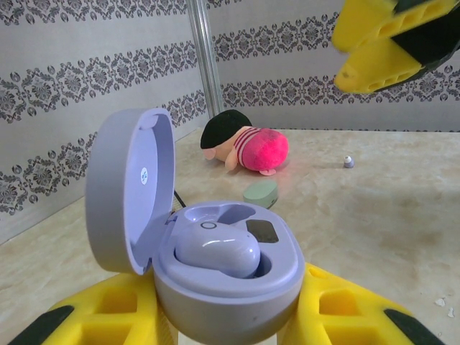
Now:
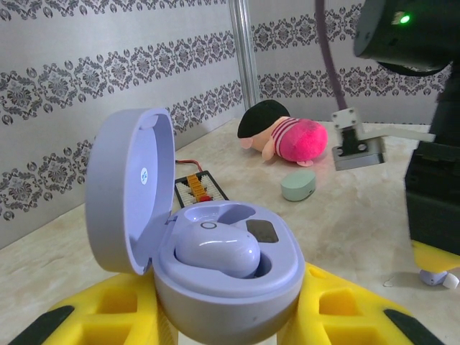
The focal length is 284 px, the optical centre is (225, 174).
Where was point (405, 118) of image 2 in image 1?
[361, 124]
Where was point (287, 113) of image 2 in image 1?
[249, 123]
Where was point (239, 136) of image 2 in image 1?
[202, 146]
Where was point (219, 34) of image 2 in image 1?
[180, 44]
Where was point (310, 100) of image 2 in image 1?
[272, 109]
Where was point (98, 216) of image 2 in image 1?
on the gripper
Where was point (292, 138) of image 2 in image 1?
[254, 147]
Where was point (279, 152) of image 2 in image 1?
[242, 162]
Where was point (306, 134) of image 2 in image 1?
[267, 144]
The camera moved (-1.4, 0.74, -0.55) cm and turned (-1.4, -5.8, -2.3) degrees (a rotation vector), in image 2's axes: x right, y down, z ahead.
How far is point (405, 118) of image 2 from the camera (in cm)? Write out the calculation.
In image 1: (361, 124)
Lens distortion: small
Corrected for the turn = (361, 124) rotated by (1.4, 5.8, 2.3) degrees = (401, 120)
Shift in x = 401 - 405 = -4 px, too small to triangulate
Estimated depth ~ 65.3 cm
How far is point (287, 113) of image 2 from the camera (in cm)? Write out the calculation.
In image 1: (249, 123)
Lens distortion: small
Corrected for the turn = (249, 123) rotated by (1.4, 5.8, 2.3) degrees = (281, 117)
Shift in x = 281 - 287 = -6 px, too small to triangulate
Estimated depth ~ 55.3 cm
